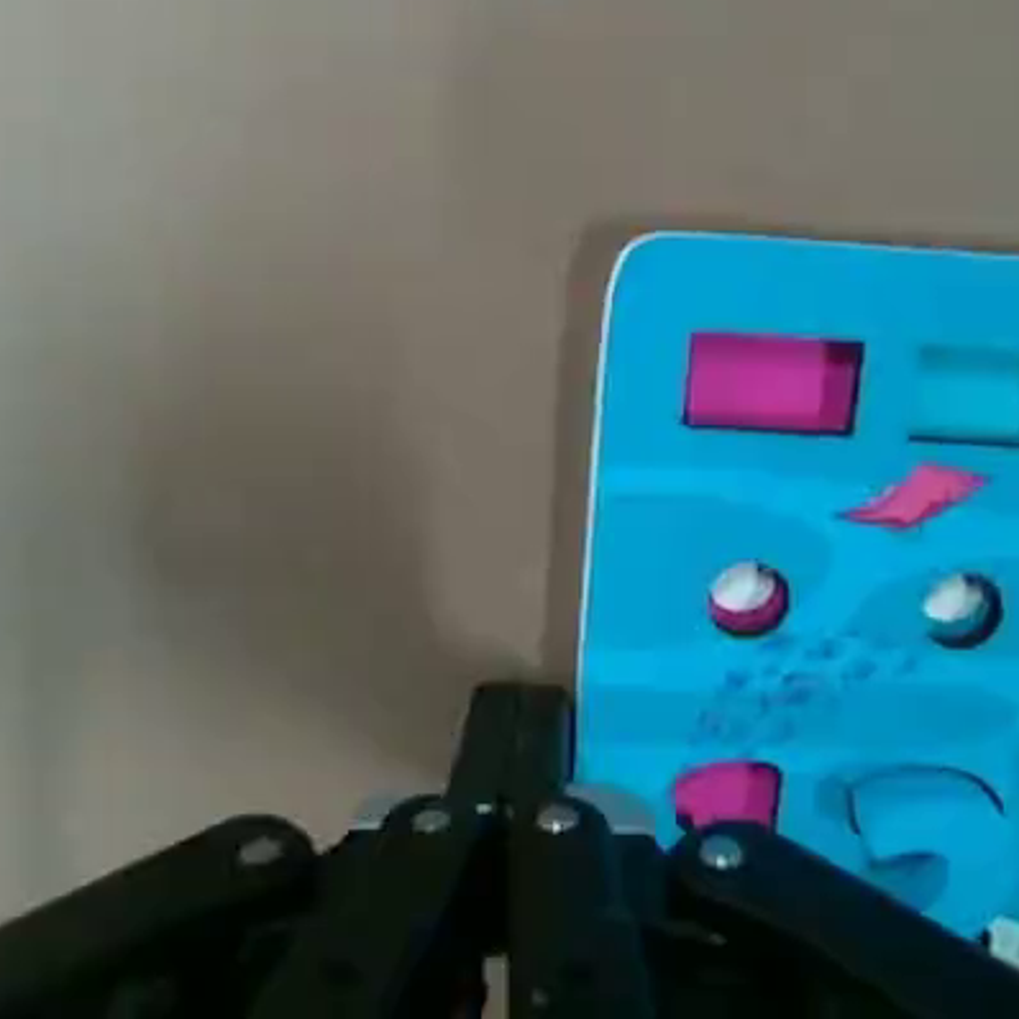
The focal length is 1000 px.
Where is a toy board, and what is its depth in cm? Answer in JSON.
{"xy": [986, 556], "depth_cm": 14.5}
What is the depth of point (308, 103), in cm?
13.6
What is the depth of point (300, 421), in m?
0.15
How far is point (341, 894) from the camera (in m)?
0.09
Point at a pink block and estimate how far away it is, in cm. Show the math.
Location: (746, 380)
Edge pixels: (690, 378), (856, 388)
Size in pixels = sqrt((856 - 690)^2 + (388 - 378)^2) = 166 px
True size: about 2.4 cm
Depth = focal length * true size / size in pixels = 1000 * 2.4 / 166 = 14.5 cm
